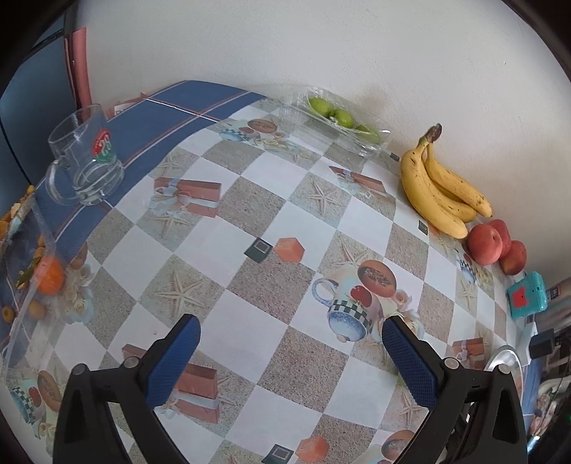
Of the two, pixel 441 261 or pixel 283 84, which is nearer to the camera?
pixel 441 261

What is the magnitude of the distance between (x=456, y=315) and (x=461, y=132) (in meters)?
0.33

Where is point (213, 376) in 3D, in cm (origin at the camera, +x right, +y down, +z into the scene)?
(-6.5, 10.6, 15.8)

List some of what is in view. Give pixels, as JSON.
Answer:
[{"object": "glass mug", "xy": [84, 157]}]

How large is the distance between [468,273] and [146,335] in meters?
0.44

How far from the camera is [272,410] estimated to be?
153 millimetres

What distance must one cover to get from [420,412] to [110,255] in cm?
39.1

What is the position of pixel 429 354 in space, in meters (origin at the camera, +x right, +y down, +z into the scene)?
(0.058, 0.043, 0.070)

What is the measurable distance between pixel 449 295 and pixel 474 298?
0.240 feet

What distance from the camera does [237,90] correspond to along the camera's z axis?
394 millimetres

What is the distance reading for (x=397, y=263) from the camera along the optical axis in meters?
0.25

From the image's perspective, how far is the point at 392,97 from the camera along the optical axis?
0.980ft

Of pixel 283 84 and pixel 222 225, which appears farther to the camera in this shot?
pixel 283 84

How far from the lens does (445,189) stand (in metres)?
0.31

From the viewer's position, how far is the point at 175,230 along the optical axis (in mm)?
212

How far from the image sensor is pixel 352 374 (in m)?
0.18

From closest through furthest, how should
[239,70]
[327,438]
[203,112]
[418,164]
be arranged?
[327,438] → [418,164] → [203,112] → [239,70]

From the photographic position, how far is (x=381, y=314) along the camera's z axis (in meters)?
0.22
